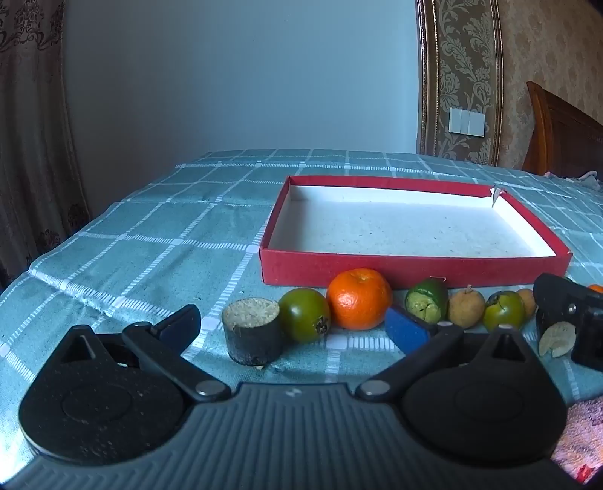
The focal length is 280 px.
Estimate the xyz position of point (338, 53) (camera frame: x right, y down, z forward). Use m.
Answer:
(0.145, -0.584, 0.737)

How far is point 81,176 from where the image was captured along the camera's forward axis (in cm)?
82.1

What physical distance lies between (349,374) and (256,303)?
0.232 ft

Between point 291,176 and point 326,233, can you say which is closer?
point 326,233

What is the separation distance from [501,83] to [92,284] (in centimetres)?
127.5

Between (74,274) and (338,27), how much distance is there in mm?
926

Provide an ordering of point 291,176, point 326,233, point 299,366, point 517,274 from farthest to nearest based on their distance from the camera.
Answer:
point 291,176 → point 326,233 → point 517,274 → point 299,366

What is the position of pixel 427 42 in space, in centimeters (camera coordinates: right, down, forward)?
(42.8, -62.5, 65.2)

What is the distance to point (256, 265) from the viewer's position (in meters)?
0.252

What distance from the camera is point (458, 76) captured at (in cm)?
71.5

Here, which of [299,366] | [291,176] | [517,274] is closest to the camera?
[299,366]

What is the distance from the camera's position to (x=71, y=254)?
0.271 metres

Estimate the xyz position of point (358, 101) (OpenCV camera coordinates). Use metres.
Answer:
(0.214, -0.445, 0.814)

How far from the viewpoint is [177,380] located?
64mm

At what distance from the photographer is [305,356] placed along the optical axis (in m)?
0.162

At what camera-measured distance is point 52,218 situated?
2.295 ft

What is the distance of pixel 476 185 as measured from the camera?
1.122ft

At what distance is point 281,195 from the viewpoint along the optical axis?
314 millimetres

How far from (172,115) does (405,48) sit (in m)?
0.806

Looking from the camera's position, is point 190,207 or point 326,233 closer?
point 326,233

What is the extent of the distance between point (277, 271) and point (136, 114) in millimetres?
886
